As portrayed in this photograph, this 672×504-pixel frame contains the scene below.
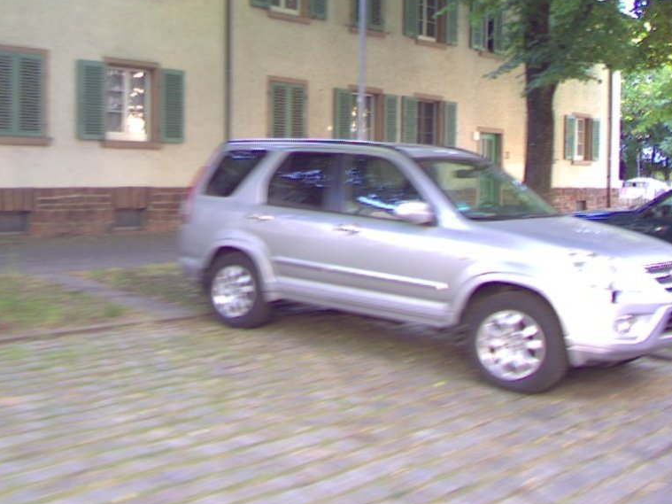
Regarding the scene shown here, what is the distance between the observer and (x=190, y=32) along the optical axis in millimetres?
16591

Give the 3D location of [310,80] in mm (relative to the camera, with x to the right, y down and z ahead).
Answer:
(-565, -3634, 19439)

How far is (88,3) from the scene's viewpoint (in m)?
14.7

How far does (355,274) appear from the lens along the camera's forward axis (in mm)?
7037

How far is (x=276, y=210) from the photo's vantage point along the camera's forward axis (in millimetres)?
7537

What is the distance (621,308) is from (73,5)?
450 inches

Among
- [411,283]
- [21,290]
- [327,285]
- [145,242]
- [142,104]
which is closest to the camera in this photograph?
[411,283]

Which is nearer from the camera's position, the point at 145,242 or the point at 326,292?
the point at 326,292

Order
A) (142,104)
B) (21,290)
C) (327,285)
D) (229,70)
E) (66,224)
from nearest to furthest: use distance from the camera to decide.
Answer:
(327,285) < (21,290) < (66,224) < (142,104) < (229,70)

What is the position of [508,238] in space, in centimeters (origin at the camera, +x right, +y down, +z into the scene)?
(115, -10, 631)

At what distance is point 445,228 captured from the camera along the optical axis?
6.58 meters

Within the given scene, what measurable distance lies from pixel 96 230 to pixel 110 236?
969 mm

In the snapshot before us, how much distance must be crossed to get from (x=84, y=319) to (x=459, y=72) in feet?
59.5

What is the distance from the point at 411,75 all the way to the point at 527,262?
1666 centimetres

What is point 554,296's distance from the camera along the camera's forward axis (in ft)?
20.3

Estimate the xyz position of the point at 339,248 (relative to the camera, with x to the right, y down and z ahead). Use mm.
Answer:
(18, -32, 7094)

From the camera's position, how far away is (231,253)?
25.8ft

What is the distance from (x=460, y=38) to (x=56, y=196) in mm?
13108

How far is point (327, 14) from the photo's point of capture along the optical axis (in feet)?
64.5

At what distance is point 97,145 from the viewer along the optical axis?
1510cm

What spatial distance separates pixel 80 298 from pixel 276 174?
232 cm

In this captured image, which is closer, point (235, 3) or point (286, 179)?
point (286, 179)

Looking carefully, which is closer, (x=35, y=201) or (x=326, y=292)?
(x=326, y=292)
